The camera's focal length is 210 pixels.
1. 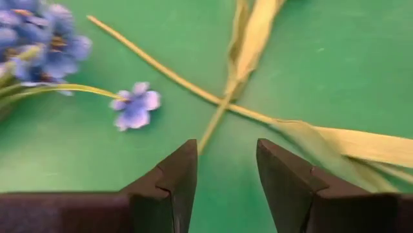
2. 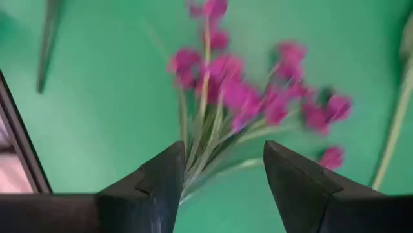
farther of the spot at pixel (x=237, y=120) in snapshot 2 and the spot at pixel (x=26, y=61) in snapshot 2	The spot at pixel (x=26, y=61) in snapshot 2.
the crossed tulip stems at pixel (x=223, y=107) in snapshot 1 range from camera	145 millimetres.
